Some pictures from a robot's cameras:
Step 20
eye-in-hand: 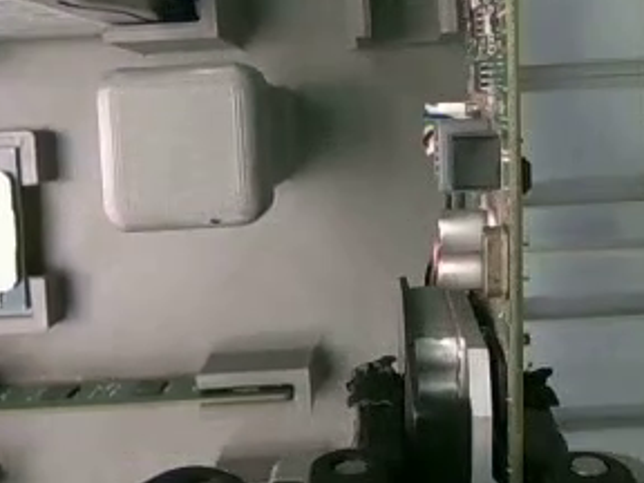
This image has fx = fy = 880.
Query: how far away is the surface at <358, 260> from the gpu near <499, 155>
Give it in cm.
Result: ~16.7 cm
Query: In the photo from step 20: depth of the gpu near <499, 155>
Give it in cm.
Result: 13.7 cm from the camera.
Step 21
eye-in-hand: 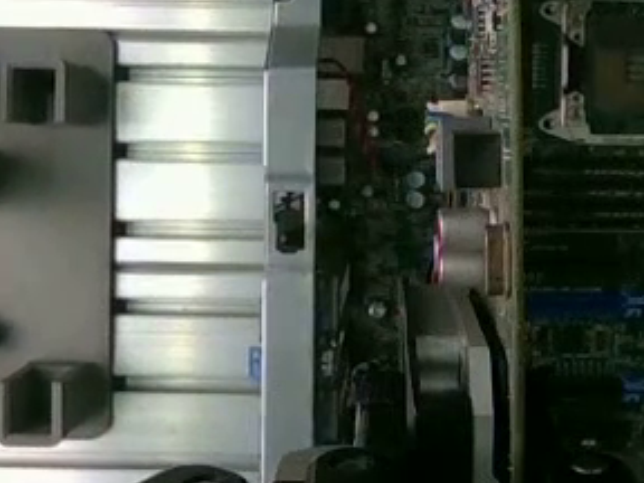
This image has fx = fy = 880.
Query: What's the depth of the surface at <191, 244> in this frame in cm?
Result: 46.7 cm or so.
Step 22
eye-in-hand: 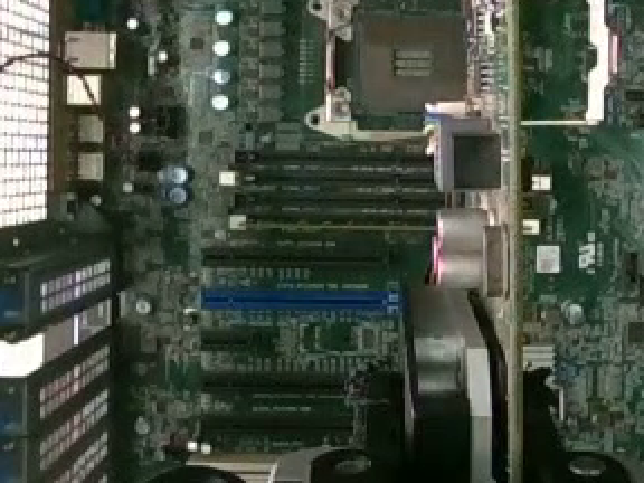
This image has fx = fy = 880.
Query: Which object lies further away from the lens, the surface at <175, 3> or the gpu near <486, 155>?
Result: The surface at <175, 3> is further away.
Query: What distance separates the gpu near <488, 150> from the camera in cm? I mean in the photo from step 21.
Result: 13.9 cm or so.
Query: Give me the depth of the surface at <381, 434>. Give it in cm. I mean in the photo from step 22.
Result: Approximately 12.7 cm.
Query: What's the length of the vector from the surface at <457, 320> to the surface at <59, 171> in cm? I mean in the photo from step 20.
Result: My estimate is 20.1 cm.
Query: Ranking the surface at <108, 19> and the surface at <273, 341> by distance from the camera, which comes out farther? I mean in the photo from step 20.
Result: It's the surface at <273, 341>.
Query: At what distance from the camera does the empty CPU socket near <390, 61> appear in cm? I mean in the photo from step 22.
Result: The depth is 42.5 cm.
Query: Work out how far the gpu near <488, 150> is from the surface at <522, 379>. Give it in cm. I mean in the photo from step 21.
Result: They're about 3.6 cm apart.
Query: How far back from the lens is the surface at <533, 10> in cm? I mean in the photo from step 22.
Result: Depth: 41.6 cm.
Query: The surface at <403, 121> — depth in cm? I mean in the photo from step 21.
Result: 42.8 cm, roughly.
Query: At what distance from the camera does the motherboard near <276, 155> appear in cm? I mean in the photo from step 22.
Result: The motherboard near <276, 155> sits about 43.2 cm away.
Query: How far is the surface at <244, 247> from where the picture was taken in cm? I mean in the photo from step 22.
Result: It's 44.0 cm away.
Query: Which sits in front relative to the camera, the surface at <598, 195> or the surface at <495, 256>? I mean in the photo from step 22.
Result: Pretty sure it's the surface at <495, 256>.
